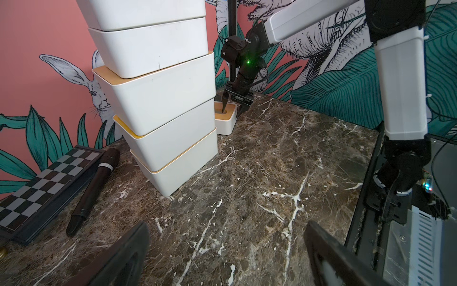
Measured sideways from the fingers, the position of the top box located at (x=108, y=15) is 14.7 centimetres to the left.
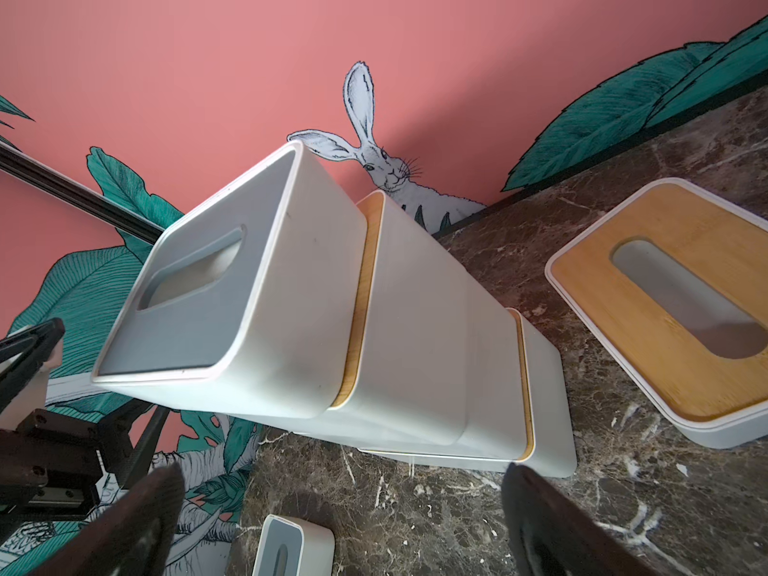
Measured sideways from the fingers, the position of the grey lid located at (x=200, y=332) is 6.6 centimetres to the left.
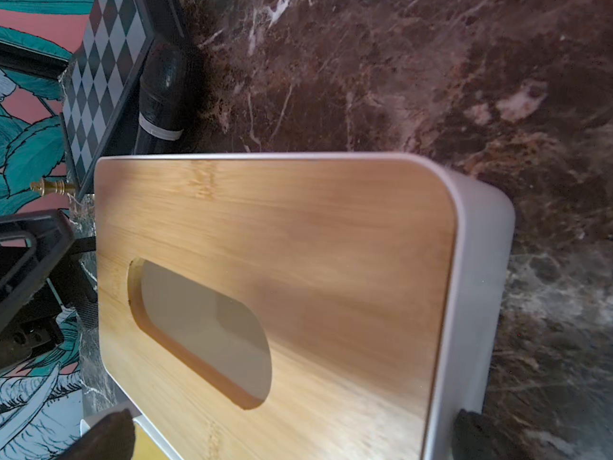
Measured sideways from the fingers, the position of the checkered chessboard case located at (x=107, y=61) is 17.9 centimetres to the left.
